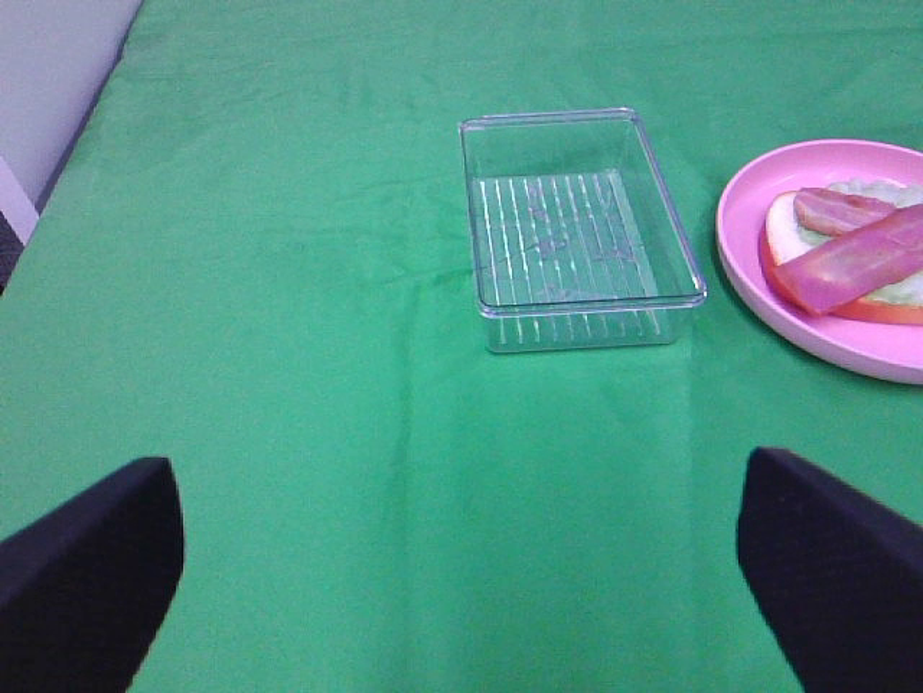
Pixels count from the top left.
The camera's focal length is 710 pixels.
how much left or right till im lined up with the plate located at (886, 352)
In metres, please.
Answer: Estimate: 0.264 metres right.
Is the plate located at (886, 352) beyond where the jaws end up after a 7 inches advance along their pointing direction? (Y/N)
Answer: Y.
